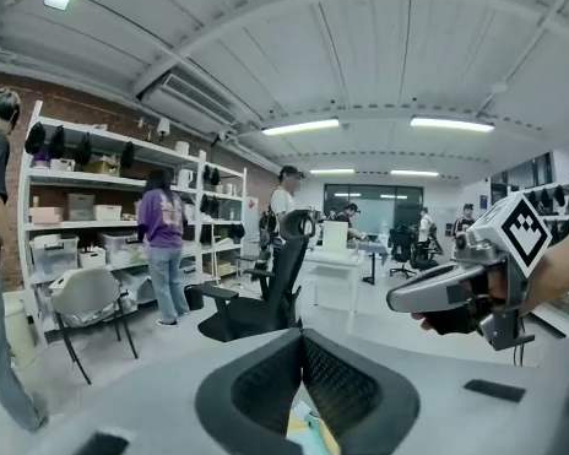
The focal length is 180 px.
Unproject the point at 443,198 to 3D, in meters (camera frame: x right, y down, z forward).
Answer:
(4.668, -0.943, 4.384)

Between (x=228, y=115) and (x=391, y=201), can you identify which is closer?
(x=228, y=115)

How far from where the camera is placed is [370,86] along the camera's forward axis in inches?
79.38

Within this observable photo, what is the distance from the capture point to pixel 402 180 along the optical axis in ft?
15.157

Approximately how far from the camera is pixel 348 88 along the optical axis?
2161mm

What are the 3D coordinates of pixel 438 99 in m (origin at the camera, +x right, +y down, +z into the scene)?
(2.130, -1.867, 1.849)

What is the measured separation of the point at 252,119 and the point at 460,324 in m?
3.696

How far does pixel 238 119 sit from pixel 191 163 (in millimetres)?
1413

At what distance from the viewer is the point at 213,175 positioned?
8.923 ft

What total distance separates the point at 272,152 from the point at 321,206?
6.740 ft

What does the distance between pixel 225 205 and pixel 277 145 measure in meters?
2.067

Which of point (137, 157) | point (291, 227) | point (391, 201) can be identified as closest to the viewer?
point (291, 227)

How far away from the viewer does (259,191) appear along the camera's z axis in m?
5.023

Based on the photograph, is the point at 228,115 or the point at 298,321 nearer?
the point at 298,321

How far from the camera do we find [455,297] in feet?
0.437

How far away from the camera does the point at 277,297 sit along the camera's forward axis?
887 millimetres

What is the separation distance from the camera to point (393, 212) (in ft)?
15.958
